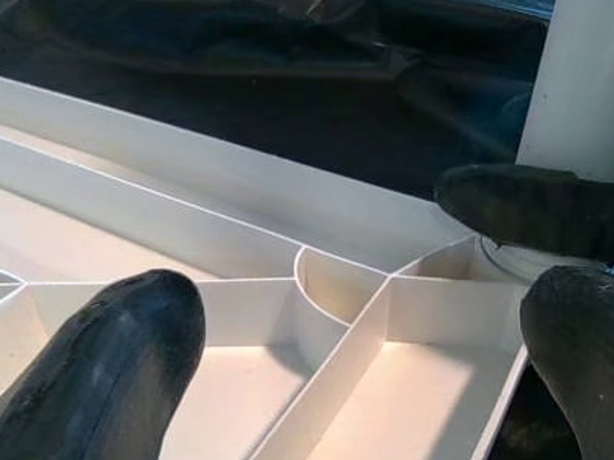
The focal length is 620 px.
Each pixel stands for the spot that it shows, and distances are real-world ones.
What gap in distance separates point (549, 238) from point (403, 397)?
0.236ft

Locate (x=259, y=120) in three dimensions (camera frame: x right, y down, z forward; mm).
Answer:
(-30, -69, 392)

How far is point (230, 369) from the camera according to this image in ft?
0.704

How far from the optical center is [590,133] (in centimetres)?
19.7

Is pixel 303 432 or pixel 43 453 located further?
pixel 303 432

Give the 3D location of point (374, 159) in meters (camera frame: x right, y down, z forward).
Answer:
(0.038, -0.040, 0.350)

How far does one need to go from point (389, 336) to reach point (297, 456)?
6.2cm

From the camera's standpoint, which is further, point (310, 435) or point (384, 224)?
point (384, 224)

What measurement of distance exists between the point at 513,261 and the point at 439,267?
0.087ft

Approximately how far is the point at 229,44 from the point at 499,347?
325 millimetres

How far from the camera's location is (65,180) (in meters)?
0.287

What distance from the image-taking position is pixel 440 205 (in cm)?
22.0

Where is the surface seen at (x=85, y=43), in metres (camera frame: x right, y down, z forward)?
(-0.168, -0.142, 0.470)

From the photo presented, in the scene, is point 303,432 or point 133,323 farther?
point 303,432

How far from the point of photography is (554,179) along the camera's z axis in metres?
0.199

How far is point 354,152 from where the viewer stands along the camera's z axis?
0.357 meters

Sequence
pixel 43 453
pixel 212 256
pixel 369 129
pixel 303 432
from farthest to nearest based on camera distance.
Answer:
pixel 369 129
pixel 212 256
pixel 303 432
pixel 43 453

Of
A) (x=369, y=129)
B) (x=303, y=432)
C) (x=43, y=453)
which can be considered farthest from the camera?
(x=369, y=129)

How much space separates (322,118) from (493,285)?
200mm

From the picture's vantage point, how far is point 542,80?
0.204 m

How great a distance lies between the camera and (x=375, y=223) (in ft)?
0.873

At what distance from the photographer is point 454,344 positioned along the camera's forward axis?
225 millimetres

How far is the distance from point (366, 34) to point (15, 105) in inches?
9.81
